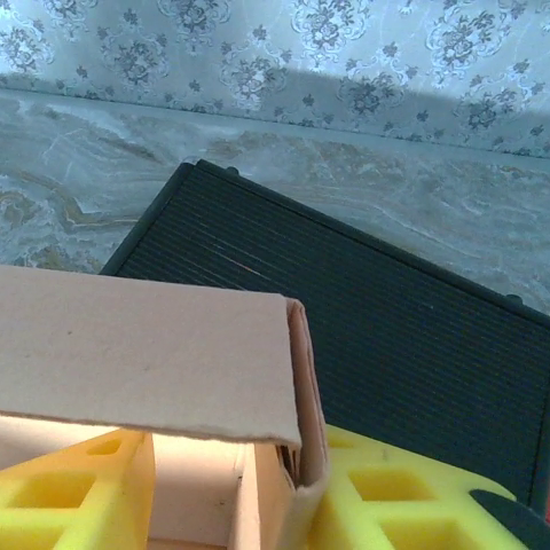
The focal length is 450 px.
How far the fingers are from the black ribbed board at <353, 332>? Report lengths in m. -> 0.208 metres
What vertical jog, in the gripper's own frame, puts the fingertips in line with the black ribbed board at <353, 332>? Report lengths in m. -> 0.081 metres down
